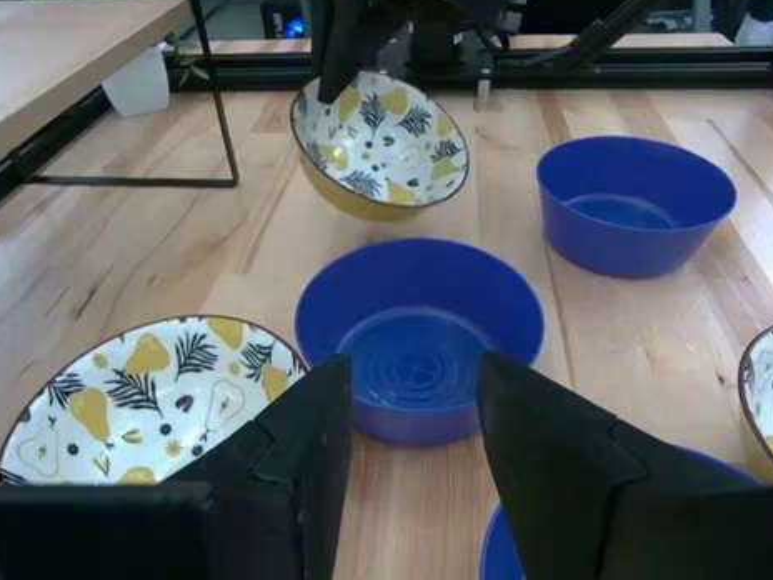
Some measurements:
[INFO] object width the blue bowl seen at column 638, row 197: 4.4 inches
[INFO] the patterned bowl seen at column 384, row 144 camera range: 15.1 inches
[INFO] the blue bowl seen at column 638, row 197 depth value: 15.6 inches
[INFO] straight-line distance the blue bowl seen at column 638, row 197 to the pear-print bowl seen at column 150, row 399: 13.9 inches
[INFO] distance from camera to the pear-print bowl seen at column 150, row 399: 10.1 inches
